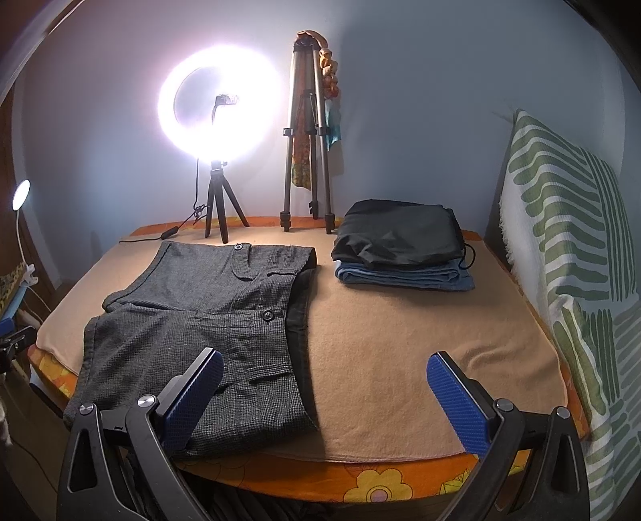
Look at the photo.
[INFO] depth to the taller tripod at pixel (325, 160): 49.0 cm
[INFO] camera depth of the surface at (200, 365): 8.8 cm
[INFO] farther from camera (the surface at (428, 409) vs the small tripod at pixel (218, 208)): the small tripod at pixel (218, 208)
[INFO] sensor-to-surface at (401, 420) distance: 23.4 cm
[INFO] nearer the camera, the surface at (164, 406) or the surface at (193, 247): the surface at (164, 406)
